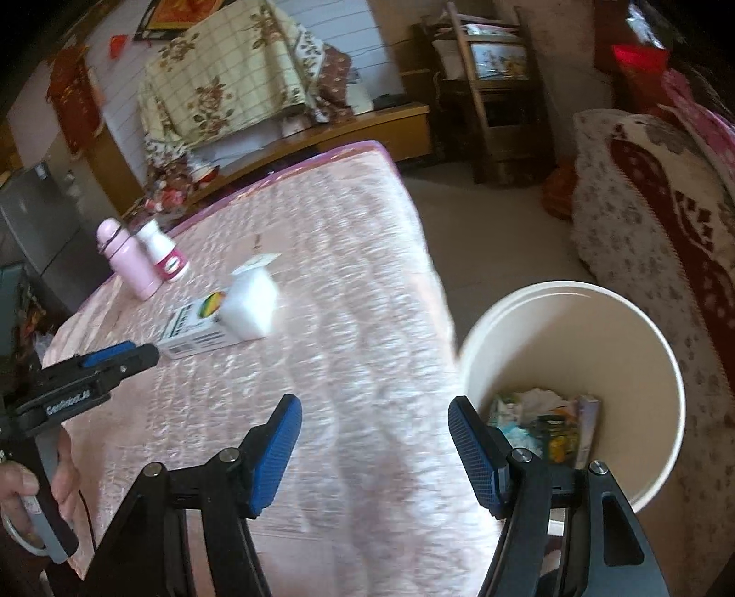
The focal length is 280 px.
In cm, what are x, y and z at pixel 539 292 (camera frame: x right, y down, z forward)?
(19.1, -3.5, 27.6)

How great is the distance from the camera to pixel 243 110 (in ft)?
3.447

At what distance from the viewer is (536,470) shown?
0.062 m

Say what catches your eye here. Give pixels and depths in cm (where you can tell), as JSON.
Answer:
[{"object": "cream bin", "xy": [643, 358]}, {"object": "white container", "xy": [253, 303], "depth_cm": 21.2}, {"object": "box", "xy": [198, 329], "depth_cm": 22.2}, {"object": "patterned sofa", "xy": [666, 207]}]

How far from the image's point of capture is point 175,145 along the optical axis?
106.0cm

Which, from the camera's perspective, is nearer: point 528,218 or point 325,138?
point 528,218

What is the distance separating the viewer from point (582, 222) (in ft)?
2.001

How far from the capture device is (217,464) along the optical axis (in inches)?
2.60

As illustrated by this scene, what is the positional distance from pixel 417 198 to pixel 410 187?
138mm

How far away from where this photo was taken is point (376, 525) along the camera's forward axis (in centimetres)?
11.8

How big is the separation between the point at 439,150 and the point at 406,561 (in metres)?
1.676

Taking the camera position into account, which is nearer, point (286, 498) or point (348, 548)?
point (348, 548)

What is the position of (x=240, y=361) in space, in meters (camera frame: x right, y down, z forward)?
(-0.110, 0.033, 0.220)

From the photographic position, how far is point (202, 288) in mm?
329

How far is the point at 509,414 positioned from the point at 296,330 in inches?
13.52

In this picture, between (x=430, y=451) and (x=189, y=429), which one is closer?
(x=430, y=451)

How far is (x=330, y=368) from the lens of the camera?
0.191 meters

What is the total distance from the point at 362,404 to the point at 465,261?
81.8 centimetres
